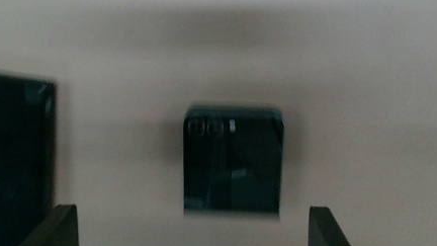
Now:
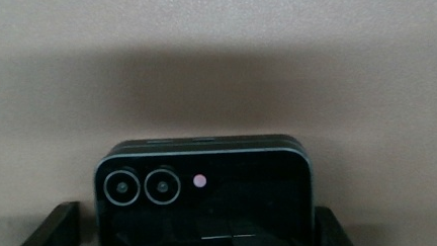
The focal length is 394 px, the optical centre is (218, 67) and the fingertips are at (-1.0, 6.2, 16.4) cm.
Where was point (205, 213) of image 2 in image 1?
[234, 143]
